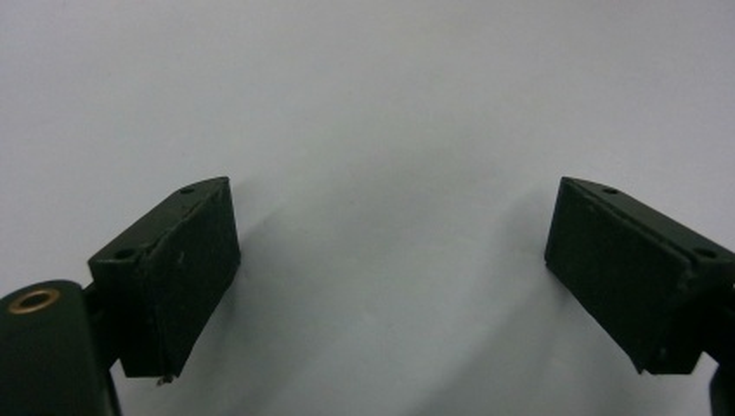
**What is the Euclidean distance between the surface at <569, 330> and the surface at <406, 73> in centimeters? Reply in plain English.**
Best guess: 9.3 cm.

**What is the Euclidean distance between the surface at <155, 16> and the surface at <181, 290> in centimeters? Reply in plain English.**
Best guess: 12.1 cm.

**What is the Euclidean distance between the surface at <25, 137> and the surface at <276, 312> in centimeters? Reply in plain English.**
Best guess: 9.8 cm.

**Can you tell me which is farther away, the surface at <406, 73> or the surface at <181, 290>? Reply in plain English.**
I think the surface at <406, 73>.

